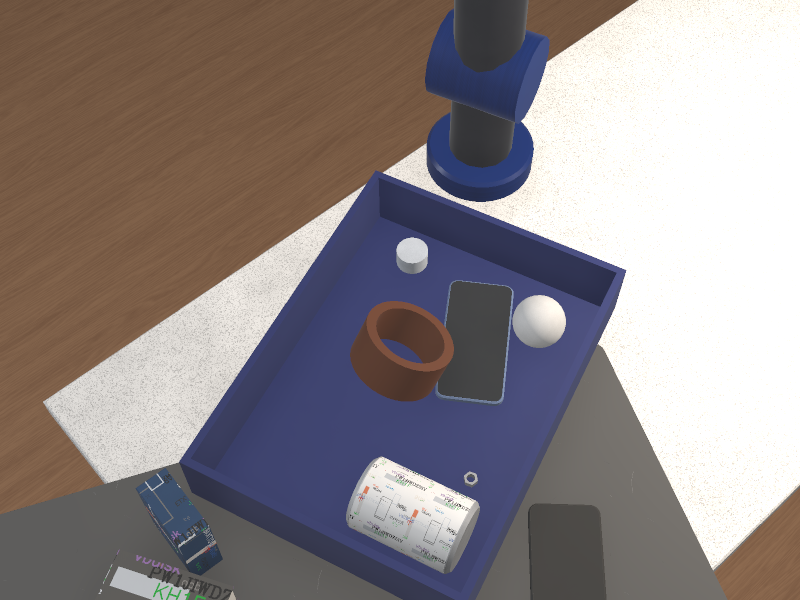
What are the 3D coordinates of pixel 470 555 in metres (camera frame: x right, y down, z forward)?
(0.068, 0.248, 1.047)

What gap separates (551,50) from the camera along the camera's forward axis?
9.006ft

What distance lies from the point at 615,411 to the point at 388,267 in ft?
0.987

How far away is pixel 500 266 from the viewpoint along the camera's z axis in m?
1.231

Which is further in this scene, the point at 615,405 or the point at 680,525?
the point at 615,405

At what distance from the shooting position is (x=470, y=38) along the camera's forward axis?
1101 mm

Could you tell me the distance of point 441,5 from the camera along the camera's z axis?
2.835m

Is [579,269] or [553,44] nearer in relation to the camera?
[579,269]

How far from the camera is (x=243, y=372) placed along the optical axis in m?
1.076

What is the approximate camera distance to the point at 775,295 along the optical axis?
1.213 m

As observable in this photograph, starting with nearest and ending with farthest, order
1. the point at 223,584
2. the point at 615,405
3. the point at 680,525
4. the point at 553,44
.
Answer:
the point at 223,584, the point at 680,525, the point at 615,405, the point at 553,44

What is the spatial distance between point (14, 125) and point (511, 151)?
1722 mm

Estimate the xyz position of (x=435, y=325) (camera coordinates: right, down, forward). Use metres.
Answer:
(0.037, 0.027, 1.133)

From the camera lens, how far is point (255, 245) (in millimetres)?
2418

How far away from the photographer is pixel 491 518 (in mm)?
1068

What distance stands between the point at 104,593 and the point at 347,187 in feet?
5.276

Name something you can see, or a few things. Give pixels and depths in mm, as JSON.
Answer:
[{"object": "can", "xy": [412, 514], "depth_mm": 995}, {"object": "cap", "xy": [412, 255], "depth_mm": 1214}]

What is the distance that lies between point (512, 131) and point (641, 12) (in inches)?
13.59
